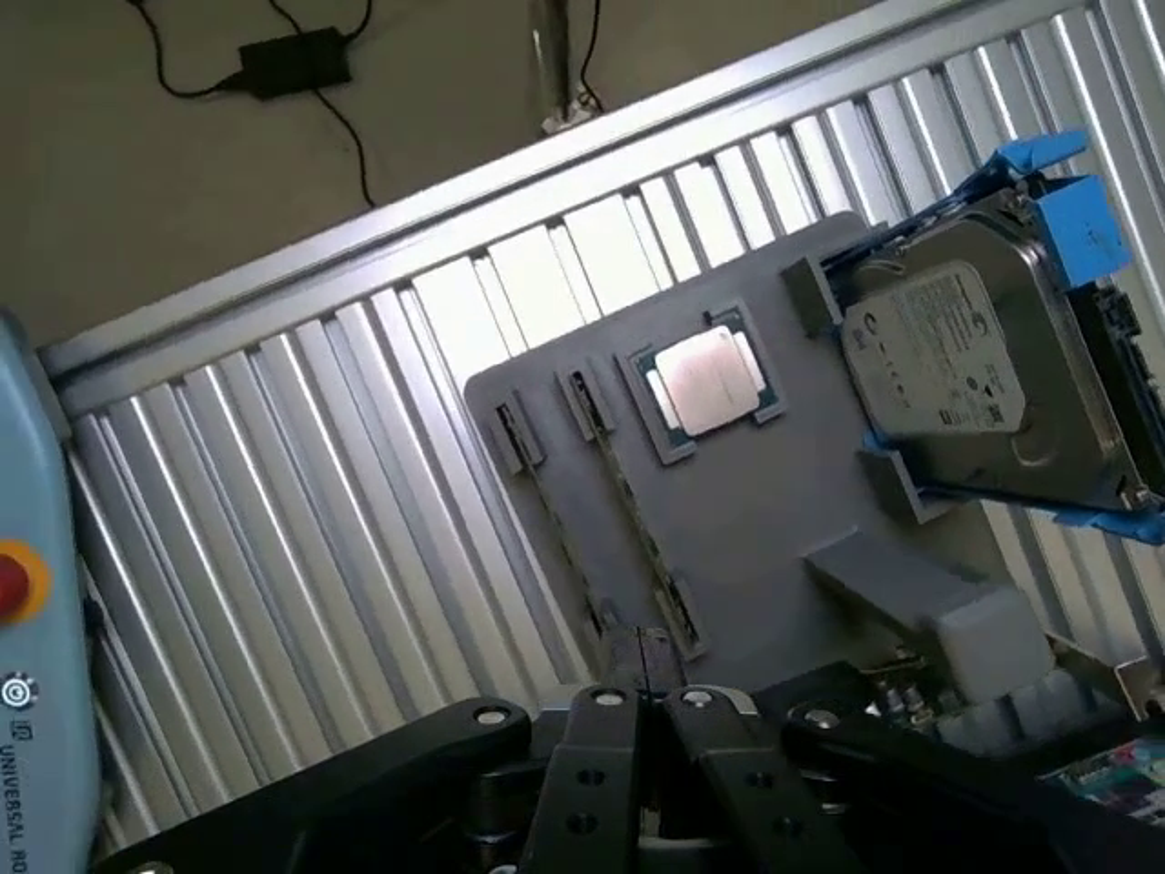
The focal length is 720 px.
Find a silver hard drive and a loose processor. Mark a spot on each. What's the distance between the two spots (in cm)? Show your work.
Silver hard drive: pixel (976, 376), depth: about 24.3 cm
Loose processor: pixel (716, 383), depth: about 33.0 cm
Gap in the image plane: about 7.3 cm
Depth gap = 33.0 - 24.3 = 8.7 cm
Straight-line distance = sqrt(gap in the image plane^2 + depth gap^2) = sqrt(7.3^2 + 8.7^2) = 11.4 cm
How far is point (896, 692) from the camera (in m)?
0.287
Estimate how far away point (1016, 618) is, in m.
0.210
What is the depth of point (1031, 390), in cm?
21.9
